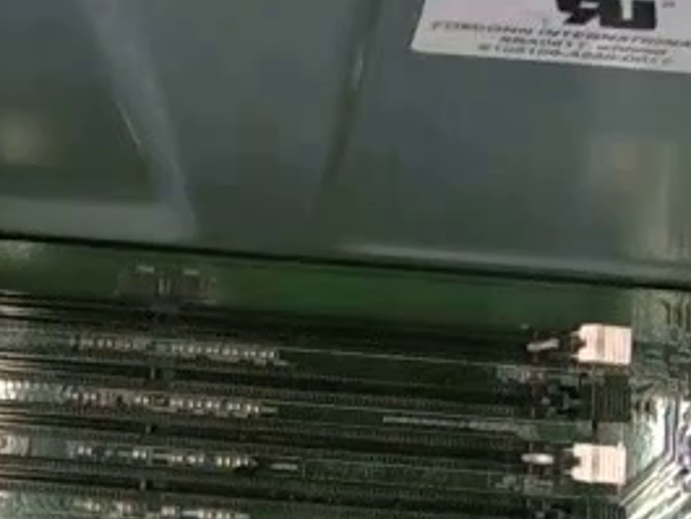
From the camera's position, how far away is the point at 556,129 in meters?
0.120

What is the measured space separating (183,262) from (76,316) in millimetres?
23

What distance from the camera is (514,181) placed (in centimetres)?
14.3

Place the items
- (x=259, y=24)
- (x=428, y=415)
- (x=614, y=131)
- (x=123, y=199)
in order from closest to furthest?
(x=259, y=24) < (x=614, y=131) < (x=123, y=199) < (x=428, y=415)

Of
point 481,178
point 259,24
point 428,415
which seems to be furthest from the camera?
point 428,415

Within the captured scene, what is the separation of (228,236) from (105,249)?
0.026 meters

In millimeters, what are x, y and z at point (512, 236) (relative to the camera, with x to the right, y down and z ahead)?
(28, -4, 177)

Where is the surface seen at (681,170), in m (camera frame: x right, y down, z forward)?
(0.042, -0.011, 0.134)

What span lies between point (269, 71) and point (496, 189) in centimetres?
5.2

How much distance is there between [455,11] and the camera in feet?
0.296

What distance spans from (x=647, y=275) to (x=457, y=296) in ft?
0.115

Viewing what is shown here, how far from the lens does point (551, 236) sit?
0.575 ft

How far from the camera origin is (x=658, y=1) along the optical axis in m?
0.086

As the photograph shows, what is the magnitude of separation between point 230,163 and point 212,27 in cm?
4.5

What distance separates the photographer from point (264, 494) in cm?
18.8

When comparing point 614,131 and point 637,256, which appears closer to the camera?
point 614,131

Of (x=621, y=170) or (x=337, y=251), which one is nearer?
(x=621, y=170)

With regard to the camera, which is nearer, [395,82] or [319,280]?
[395,82]

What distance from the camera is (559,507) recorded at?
18.2cm

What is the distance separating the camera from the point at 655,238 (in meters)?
0.173

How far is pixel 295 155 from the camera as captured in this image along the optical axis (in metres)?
0.136

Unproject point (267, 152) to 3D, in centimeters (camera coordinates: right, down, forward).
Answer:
(-1.0, -1.4, 13.5)

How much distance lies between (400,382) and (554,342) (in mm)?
29
